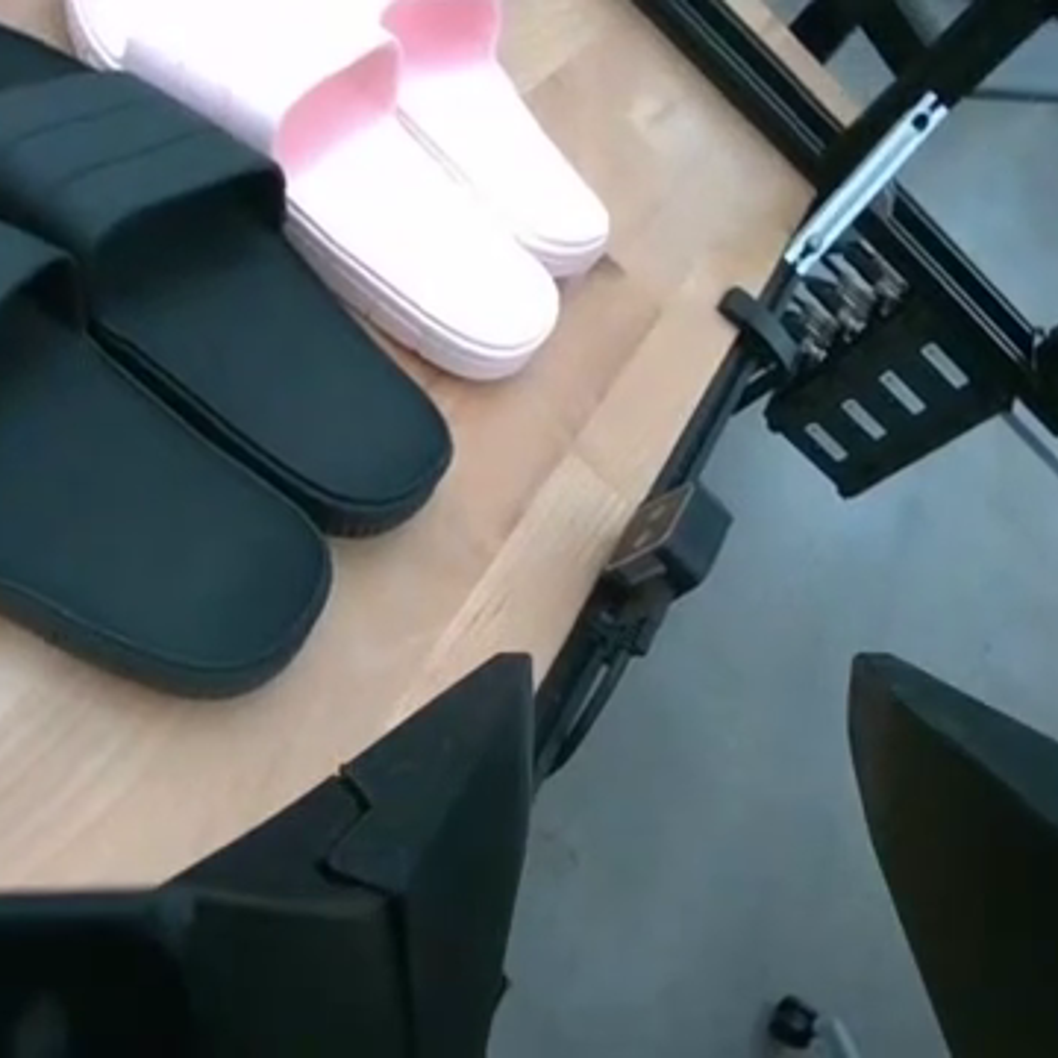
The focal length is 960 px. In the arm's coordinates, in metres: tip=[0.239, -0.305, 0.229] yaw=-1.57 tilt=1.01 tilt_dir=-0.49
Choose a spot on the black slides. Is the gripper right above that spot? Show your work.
Black slides: at (51, 321)
Spot straight below the gripper: (170, 910)
Error right in the image ≈ -0.077 m
Error up in the image ≈ 0.166 m
Image right, in the arm's axes = (cos(yaw), sin(yaw)) = (cos(-1.57), sin(-1.57)) = (0.001, -1.000)
Image up, in the arm's axes = (-sin(yaw), cos(yaw)) = (1.000, 0.001)
Move = error right × image right + error up × image up = -0.077 × (0.001, -1.000) + 0.166 × (1.000, 0.001) = (0.166, 0.077) m
Target = tip + move = (0.239, -0.305) + (0.166, 0.077) = (0.405, -0.228) m
Distance to move = √(0.166² + 0.077²) = 0.183 m
Lined up (within 0.02 m)? 0.183 ≥ 0.02, so no
